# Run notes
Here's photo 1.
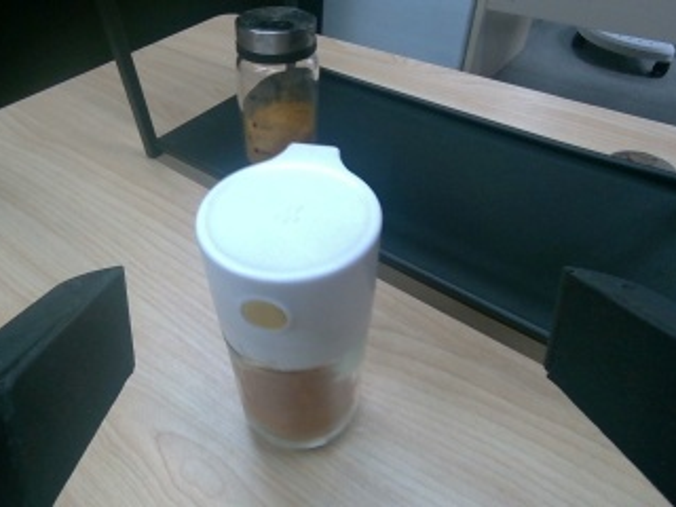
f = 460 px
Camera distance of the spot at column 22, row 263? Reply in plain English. Maybe 30.0 cm.
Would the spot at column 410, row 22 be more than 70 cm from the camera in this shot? Yes.
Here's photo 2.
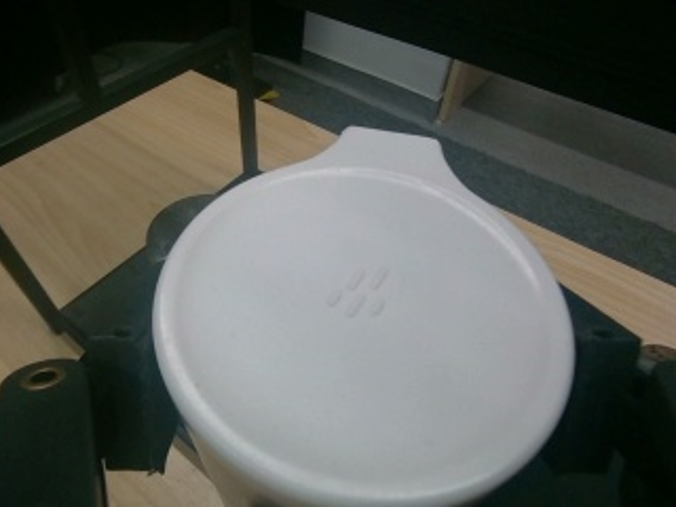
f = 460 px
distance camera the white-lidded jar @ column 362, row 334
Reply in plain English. It's roughly 7.0 cm from the lens.
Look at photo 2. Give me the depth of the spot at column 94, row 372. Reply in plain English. I'd say 6.7 cm.
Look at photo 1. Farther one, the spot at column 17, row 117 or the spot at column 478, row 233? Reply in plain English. I'd go with the spot at column 17, row 117.
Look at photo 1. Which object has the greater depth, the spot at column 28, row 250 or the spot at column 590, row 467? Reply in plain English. The spot at column 28, row 250 is more distant.
